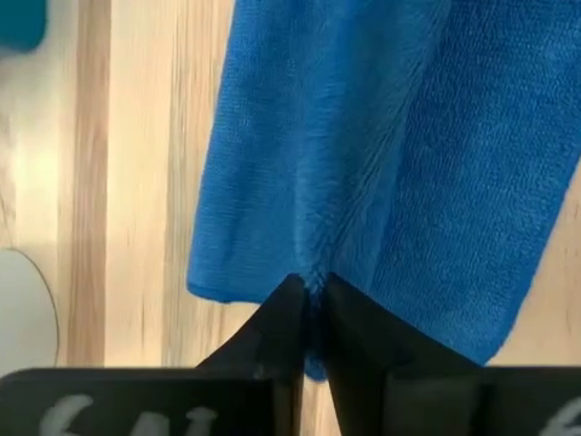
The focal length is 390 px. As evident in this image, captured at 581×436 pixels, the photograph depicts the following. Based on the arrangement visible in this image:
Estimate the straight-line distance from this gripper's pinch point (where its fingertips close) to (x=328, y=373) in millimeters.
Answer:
25

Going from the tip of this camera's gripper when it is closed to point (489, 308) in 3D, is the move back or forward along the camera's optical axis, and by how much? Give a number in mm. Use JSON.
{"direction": "forward", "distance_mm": 29}

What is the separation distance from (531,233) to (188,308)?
15.3cm

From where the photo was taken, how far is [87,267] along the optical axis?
0.23 metres

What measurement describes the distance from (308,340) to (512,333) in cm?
8.7

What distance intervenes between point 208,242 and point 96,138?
102mm

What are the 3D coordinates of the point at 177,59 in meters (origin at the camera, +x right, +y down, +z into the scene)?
(-0.055, -0.077, 0.189)

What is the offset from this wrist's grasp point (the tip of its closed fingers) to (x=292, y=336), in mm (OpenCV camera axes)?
(-4, 0, -41)

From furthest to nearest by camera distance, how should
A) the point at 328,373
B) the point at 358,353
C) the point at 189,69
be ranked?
the point at 189,69, the point at 328,373, the point at 358,353

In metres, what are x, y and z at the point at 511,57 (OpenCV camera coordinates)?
(0.070, -0.051, 0.128)

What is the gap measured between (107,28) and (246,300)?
0.538 feet

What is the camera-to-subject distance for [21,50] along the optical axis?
0.23 meters

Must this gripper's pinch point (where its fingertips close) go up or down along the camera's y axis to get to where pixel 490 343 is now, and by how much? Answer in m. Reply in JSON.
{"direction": "down", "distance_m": 0.024}

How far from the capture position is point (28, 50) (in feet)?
0.75

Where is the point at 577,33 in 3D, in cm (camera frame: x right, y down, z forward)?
(8.6, -5.5, 12.1)

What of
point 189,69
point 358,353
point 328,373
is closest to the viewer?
point 358,353

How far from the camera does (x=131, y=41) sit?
200mm

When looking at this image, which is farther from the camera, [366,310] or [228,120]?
[228,120]

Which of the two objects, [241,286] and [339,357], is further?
[241,286]

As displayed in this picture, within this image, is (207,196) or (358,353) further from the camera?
(207,196)

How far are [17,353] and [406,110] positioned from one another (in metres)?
0.25

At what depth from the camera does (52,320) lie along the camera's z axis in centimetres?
24.2

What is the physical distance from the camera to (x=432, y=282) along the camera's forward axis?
143mm

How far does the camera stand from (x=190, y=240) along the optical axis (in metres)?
0.19

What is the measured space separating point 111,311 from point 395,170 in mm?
177

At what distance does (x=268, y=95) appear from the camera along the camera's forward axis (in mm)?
159

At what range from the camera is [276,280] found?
0.563 ft
